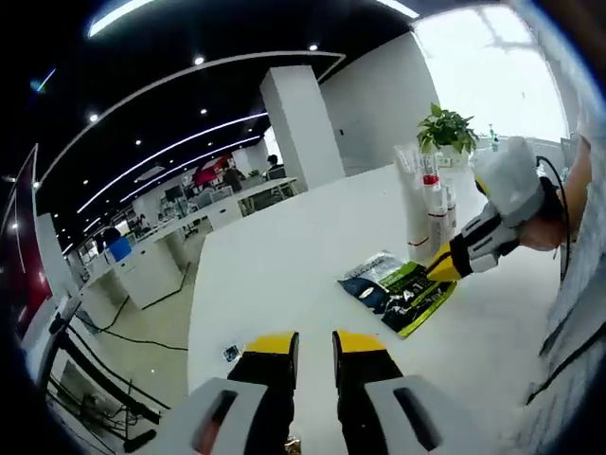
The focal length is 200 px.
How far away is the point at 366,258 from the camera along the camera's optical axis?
35.1 cm

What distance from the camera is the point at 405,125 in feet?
6.861

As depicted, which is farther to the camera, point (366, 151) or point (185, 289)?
point (366, 151)

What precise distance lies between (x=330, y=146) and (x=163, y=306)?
3095mm

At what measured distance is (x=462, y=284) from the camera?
0.211 meters

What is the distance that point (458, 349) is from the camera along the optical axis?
0.459 ft

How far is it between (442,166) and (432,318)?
103.5 cm

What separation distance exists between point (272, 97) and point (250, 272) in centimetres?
293.3

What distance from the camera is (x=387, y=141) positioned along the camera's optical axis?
2478 millimetres

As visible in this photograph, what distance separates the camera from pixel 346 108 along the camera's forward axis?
2.829 meters

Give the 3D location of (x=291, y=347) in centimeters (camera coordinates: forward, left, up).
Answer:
(8.7, 1.0, -5.3)

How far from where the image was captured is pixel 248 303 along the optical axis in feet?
1.077

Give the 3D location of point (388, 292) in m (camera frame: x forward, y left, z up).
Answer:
(0.252, -0.105, -0.072)

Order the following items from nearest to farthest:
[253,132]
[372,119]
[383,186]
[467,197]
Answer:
[467,197] < [383,186] < [372,119] < [253,132]

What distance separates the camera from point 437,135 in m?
0.832

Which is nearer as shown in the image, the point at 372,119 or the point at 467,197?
the point at 467,197

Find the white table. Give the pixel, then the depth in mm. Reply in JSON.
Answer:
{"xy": [284, 284], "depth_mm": 353}

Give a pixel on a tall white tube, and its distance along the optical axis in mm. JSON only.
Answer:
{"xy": [410, 204], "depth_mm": 265}

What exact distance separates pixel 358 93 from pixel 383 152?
1054 millimetres
